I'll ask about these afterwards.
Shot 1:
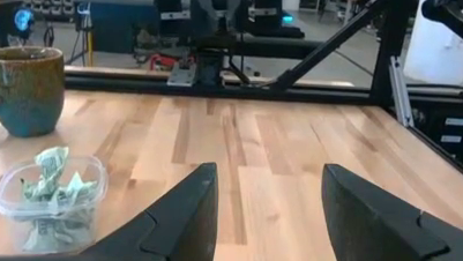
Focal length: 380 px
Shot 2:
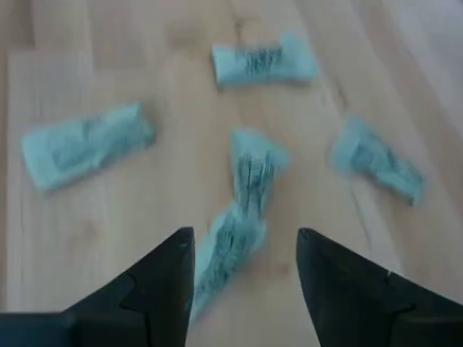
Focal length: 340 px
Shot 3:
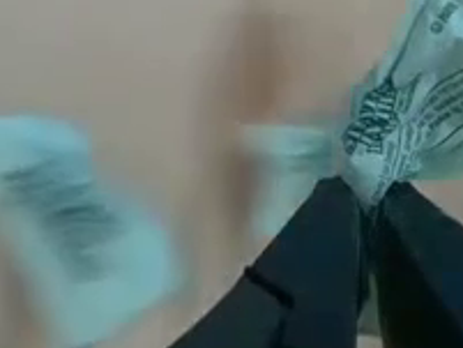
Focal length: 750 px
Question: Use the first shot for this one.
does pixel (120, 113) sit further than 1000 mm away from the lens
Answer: no

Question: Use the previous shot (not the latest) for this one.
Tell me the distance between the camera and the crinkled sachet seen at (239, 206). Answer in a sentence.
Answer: It's 157 mm away.

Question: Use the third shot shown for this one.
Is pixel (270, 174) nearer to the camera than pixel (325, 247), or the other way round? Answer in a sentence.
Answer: It looks like pixel (325, 247) is nearer.

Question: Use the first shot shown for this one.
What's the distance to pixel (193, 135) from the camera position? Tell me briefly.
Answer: Maybe 577 mm.

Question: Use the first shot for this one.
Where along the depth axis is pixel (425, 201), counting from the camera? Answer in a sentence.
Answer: The depth is 447 mm.

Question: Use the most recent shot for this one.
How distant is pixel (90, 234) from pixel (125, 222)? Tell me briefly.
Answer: 9 mm

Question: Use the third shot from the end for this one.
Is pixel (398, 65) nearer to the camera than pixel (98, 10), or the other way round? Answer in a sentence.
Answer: Pixel (398, 65) is closer.

